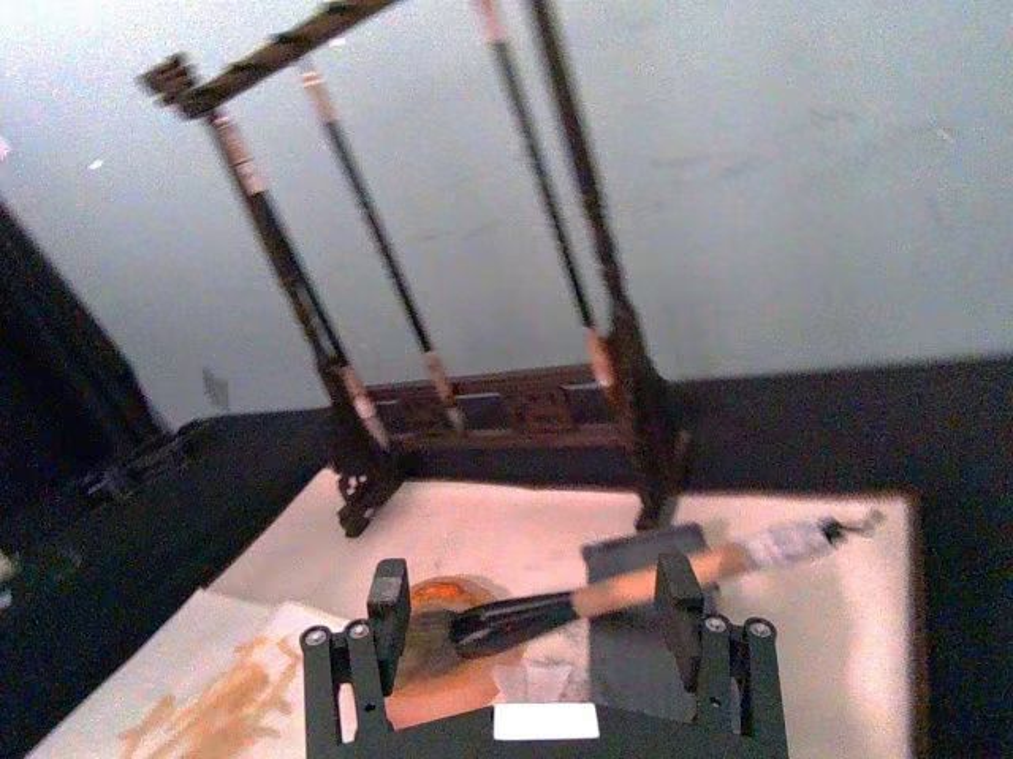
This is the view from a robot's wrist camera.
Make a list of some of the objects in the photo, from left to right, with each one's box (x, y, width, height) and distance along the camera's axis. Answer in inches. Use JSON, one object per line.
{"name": "calligraphy brush", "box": [139, 54, 250, 395], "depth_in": 16.2}
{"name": "calligraphy brush", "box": [399, 509, 486, 171], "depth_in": 12.6}

